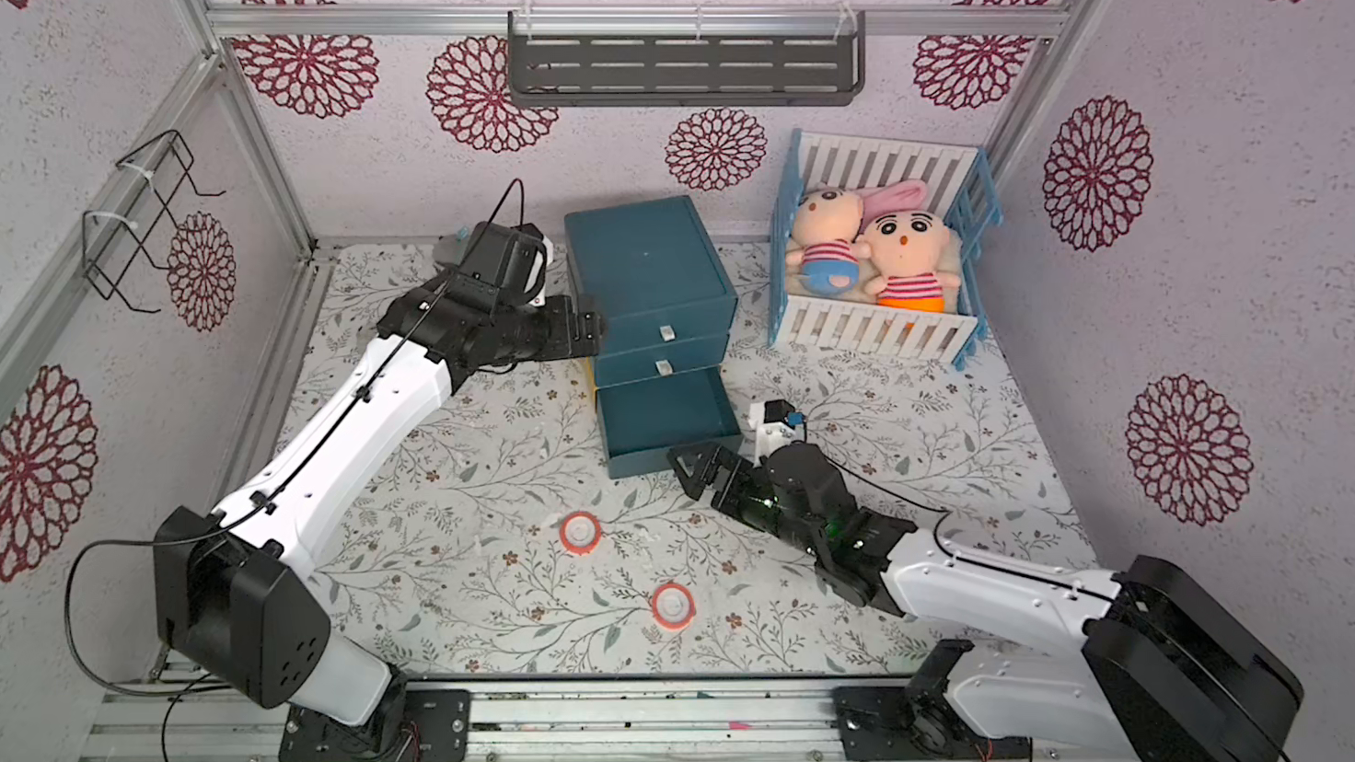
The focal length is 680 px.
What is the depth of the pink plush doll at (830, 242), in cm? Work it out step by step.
Real size ≈ 16.8 cm
Opposite edges: (820, 294), (840, 191)
Apparent size = sqrt((840 - 820)^2 + (294 - 191)^2) = 105 px
Depth = focal length * real size / apparent size = 680 * 16.8 / 105 = 108.8 cm
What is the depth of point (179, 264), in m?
0.920
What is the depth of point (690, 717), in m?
0.772
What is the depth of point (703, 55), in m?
0.952
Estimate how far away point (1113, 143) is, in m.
0.908
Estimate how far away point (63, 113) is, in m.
0.716
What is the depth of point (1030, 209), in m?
1.081
